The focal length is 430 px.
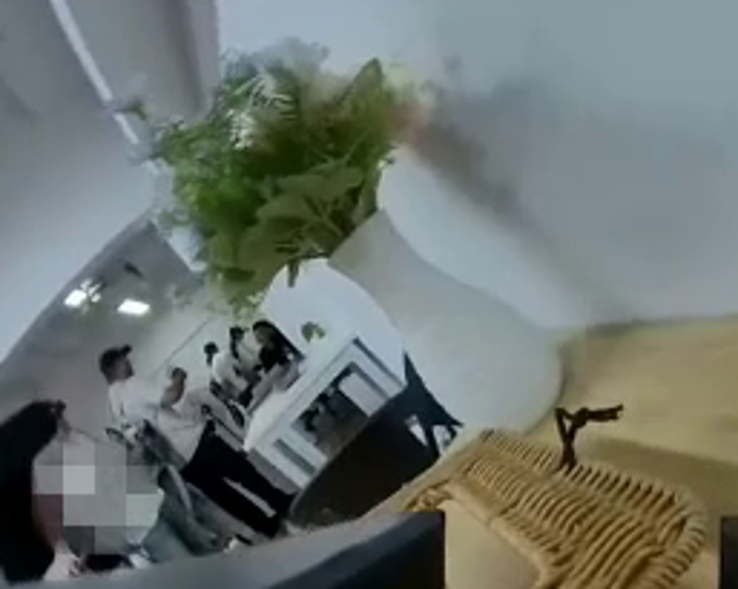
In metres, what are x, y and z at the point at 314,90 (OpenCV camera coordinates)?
(-0.037, -0.114, 0.254)

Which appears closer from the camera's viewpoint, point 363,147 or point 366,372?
point 363,147

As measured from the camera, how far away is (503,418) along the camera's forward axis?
313mm

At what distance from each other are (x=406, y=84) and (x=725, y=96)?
20.5 centimetres

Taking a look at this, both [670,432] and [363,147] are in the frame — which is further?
[363,147]

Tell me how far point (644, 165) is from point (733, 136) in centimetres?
5.8

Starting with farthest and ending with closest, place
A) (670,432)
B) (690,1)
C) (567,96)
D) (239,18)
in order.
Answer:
(239,18)
(567,96)
(670,432)
(690,1)

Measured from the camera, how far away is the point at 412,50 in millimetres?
307

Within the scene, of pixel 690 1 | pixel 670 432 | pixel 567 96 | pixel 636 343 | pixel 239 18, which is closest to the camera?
pixel 690 1

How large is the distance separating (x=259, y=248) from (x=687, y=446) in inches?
11.31

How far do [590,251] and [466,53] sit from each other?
0.162 metres

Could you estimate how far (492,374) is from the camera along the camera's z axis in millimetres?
307

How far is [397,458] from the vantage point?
3.536ft

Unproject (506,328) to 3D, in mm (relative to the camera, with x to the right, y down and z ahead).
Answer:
(99, 26, 314)

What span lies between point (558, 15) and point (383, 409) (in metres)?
0.964

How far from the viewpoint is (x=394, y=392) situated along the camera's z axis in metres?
1.849

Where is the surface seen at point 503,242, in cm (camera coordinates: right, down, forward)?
(11.7, -4.8, 38.1)

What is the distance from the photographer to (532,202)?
30.7 cm

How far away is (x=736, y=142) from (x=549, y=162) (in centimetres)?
13.0

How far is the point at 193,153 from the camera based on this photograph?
0.856 ft

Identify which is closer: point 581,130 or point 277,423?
point 581,130

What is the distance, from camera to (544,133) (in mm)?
250

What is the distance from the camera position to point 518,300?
17.09 inches
